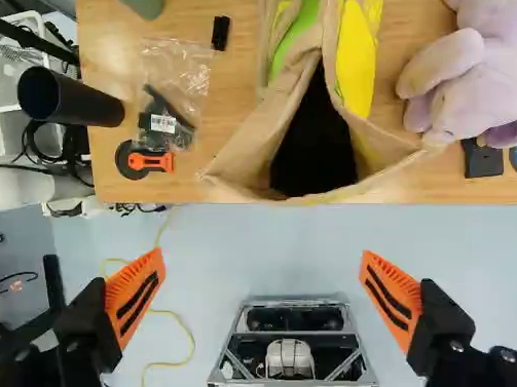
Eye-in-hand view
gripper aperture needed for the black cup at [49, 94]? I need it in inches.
About 3.2 in.
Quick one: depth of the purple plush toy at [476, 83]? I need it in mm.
About 305 mm.
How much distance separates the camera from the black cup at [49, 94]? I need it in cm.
About 43.9 cm.
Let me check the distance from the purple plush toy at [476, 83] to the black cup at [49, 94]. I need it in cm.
About 67.3 cm.
